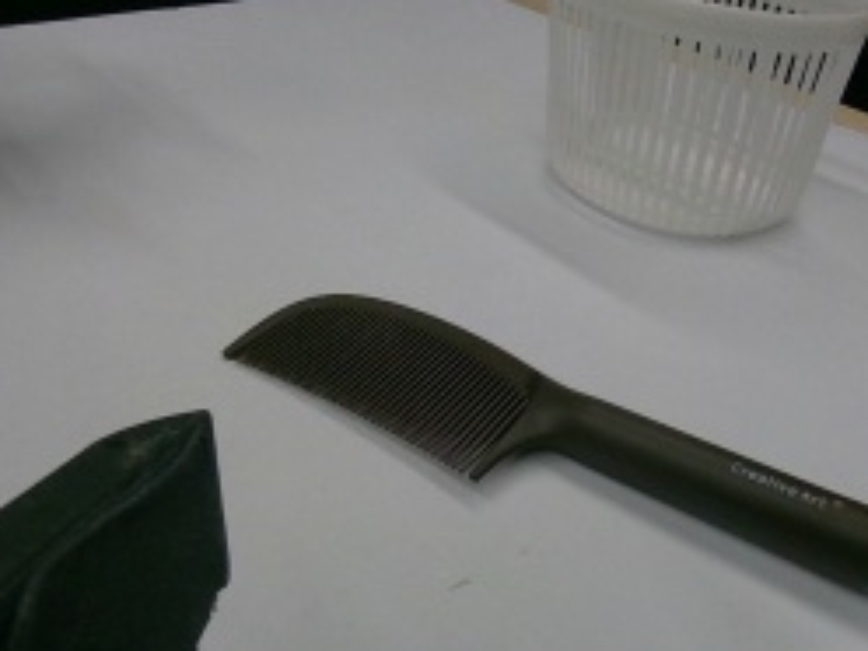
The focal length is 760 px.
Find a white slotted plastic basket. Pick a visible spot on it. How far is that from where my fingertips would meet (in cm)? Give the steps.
Where the fingertips would meet: at (587, 435), depth ≈ 11.2 cm
White slotted plastic basket: at (701, 57), depth ≈ 27.9 cm
Forward = object depth − fingertip depth = 27.9 − 11.2 = 16.7 cm
Right of the fingertips ≈ 5.6 cm
Down from the fingertips ≈ -12.9 cm
Straight-line distance = √(forward² + right² + down²) = √(16.7² + 5.6² + (-12.9)²) = 21.8 cm
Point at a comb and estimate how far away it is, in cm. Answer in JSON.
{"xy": [386, 362], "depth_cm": 24.3}
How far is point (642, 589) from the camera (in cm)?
19.2
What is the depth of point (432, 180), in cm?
36.6
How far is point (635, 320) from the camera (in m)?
0.284
